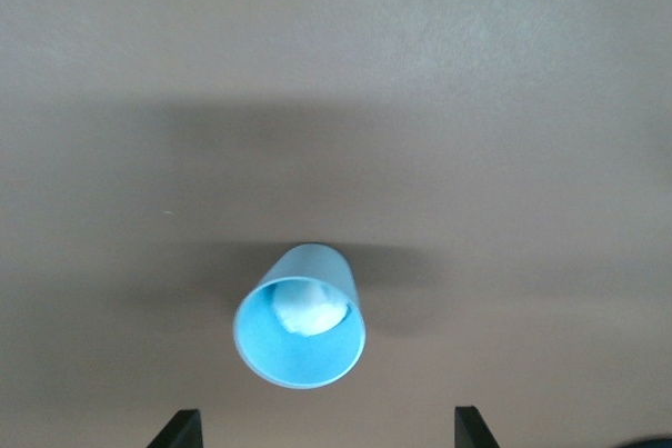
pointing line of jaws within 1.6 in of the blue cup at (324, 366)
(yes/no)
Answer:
yes
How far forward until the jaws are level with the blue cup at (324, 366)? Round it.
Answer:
about 4 in
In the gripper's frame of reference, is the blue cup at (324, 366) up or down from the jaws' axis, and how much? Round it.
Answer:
down by 1 in
